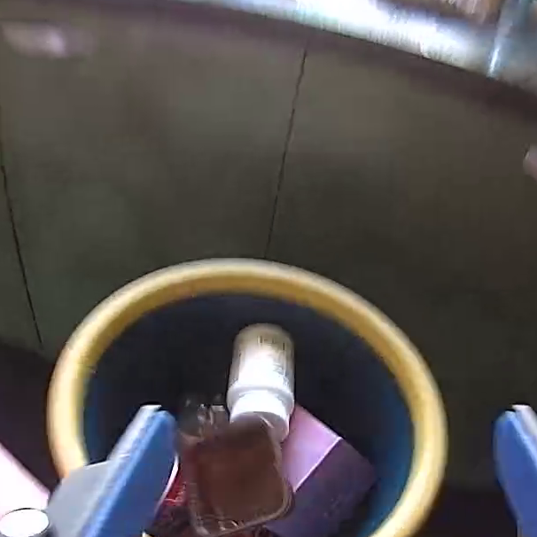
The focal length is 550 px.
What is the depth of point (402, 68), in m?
0.481
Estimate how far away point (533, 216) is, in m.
0.552
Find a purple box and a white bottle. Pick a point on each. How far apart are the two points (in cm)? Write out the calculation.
Purple box: at (326, 471), depth: about 33.1 cm
White bottle: at (261, 371), depth: about 36.0 cm
Gap in the image plane: about 7.4 cm
Depth gap = 36.0 - 33.1 = 2.9 cm
Total distance = sqrt(gap in the image plane^2 + depth gap^2) = sqrt(7.4^2 + 2.9^2) = 7.9 cm
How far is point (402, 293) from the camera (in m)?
0.658
